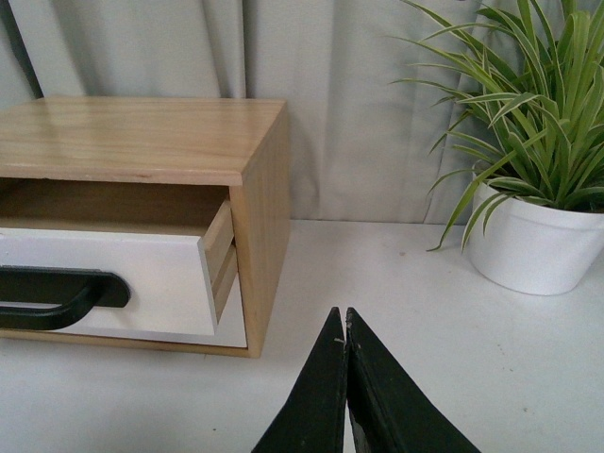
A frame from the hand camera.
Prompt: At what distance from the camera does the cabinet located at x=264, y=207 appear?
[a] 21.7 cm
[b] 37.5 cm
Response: [b] 37.5 cm

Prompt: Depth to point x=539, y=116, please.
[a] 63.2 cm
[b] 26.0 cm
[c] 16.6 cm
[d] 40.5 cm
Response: [d] 40.5 cm

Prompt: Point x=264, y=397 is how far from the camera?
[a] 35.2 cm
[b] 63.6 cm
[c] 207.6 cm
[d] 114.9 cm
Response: [a] 35.2 cm

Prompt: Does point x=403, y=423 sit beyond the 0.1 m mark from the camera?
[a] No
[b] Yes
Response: [a] No

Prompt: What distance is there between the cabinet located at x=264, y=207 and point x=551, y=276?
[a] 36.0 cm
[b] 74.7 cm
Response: [a] 36.0 cm

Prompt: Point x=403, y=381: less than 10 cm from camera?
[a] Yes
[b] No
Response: [a] Yes

